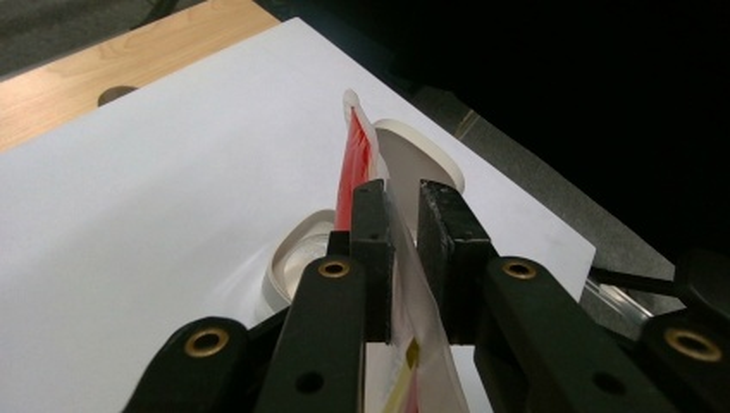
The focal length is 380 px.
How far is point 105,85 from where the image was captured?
0.394 metres

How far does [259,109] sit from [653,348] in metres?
0.410

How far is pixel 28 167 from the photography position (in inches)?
12.15

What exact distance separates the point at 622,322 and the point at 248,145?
55.60 inches

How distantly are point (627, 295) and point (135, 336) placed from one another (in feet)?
5.007

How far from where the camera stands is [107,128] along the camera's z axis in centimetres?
34.8

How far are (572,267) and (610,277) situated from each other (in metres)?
1.041

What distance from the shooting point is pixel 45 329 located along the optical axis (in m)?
0.260

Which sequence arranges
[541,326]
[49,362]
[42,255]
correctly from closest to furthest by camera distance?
[541,326]
[49,362]
[42,255]

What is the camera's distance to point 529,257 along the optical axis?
42.3 centimetres

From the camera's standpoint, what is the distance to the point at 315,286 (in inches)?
2.71

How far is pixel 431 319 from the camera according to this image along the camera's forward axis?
8.4 centimetres

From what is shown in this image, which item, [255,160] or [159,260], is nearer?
[159,260]

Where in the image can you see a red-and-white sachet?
(353, 159)

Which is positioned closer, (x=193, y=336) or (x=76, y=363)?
(x=193, y=336)

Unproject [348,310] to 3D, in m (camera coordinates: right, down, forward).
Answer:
(-0.003, 0.018, 0.063)

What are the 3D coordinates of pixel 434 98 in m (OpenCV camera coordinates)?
(0.264, -0.408, 1.414)

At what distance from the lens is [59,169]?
31.6cm
